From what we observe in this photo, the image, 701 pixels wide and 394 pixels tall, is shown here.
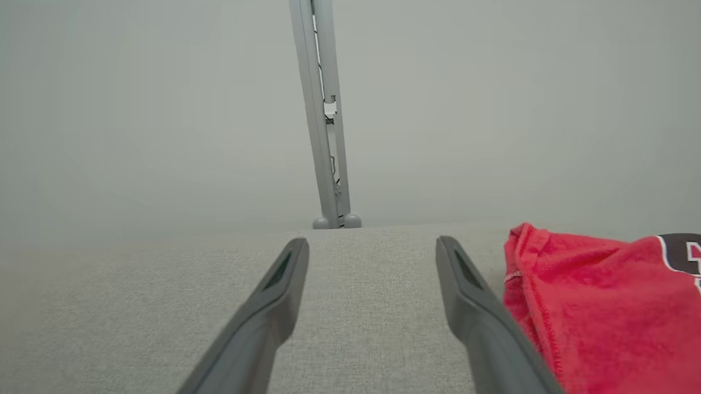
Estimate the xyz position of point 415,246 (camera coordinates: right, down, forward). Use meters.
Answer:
(0.077, 0.060, 0.372)

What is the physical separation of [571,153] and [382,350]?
640 mm

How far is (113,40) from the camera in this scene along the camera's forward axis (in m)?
0.623

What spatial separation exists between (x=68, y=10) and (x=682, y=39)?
113.1 centimetres

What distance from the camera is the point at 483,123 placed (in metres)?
0.638

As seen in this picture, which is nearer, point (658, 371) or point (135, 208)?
point (658, 371)

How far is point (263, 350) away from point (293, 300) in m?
0.018

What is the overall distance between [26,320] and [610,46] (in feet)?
3.018

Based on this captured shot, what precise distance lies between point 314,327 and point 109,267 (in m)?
0.288

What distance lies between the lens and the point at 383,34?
1.941 feet

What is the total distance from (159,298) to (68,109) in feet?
2.006

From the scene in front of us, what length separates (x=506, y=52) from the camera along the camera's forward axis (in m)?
0.582

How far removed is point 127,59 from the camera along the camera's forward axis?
0.636m

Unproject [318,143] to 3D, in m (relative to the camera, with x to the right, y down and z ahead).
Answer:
(-0.069, -0.113, 0.681)

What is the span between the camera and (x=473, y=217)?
2.365ft

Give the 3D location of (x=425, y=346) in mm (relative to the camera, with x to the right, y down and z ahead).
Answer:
(57, 116, 233)

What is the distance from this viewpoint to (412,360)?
0.223 meters

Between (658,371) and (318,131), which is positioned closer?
(658,371)

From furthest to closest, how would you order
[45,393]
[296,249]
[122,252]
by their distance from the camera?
[122,252] → [45,393] → [296,249]

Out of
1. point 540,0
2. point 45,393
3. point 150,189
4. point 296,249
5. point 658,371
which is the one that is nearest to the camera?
point 296,249

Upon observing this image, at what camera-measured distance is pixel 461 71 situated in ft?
1.981

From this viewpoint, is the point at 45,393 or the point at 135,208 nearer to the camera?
the point at 45,393

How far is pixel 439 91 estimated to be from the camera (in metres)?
0.622
